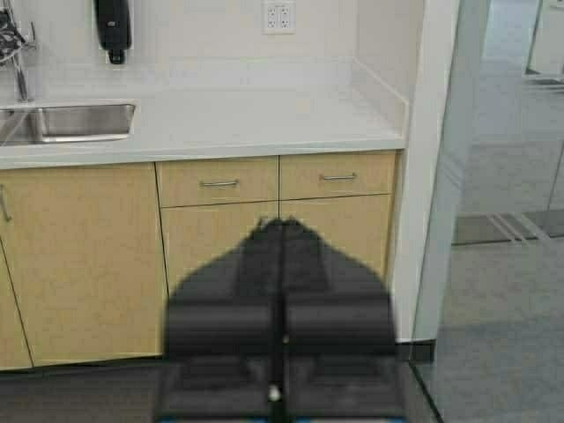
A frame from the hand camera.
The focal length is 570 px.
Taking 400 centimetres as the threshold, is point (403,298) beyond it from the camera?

no

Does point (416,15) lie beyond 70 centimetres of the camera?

yes

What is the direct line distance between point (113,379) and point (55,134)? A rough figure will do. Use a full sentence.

Measured in 3D, the distance from point (113,379) to point (55,134) is 80 centimetres.

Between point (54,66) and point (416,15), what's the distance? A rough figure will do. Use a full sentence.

distance from point (54,66) to point (416,15) is roughly 115 centimetres

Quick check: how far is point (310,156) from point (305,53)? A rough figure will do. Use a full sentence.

The real-world distance between point (310,156) and point (305,53) is approximately 57 centimetres.

